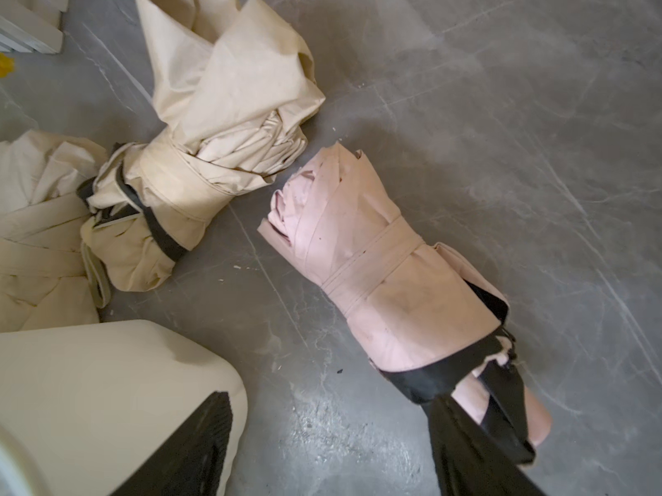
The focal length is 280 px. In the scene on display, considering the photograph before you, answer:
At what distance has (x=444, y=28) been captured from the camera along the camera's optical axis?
20.2cm

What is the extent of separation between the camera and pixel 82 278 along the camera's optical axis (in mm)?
227

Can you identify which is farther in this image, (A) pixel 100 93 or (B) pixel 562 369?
(A) pixel 100 93

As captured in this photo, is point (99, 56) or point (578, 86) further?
point (99, 56)

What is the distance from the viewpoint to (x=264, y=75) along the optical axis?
5.34 inches

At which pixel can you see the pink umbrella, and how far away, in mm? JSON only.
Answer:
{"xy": [387, 292], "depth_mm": 146}

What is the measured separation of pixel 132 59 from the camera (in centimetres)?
25.6

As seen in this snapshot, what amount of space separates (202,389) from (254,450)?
0.271 ft

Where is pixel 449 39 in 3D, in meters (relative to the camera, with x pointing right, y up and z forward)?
(0.084, 0.138, 0.201)

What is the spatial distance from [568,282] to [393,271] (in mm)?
123

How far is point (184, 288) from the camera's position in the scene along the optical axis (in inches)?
9.34

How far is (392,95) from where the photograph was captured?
0.208 metres

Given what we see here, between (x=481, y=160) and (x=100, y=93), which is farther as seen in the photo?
(x=100, y=93)

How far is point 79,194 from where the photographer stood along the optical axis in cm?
19.4

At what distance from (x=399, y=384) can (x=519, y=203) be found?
0.137 meters

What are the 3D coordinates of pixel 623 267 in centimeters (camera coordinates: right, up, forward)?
(17.9, -1.1, 17.6)

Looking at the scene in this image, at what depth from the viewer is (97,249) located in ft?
0.617

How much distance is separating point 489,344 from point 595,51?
0.191m
